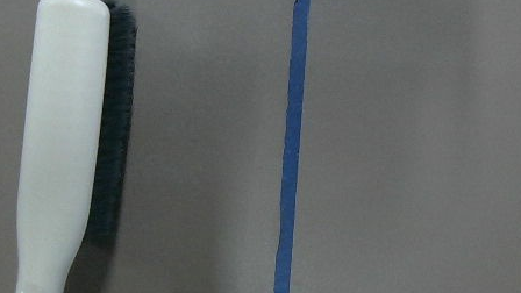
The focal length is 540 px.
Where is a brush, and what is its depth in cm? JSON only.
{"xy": [79, 97], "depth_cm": 30.0}
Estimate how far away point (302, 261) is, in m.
0.344
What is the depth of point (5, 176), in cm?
34.6
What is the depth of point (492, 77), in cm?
33.9
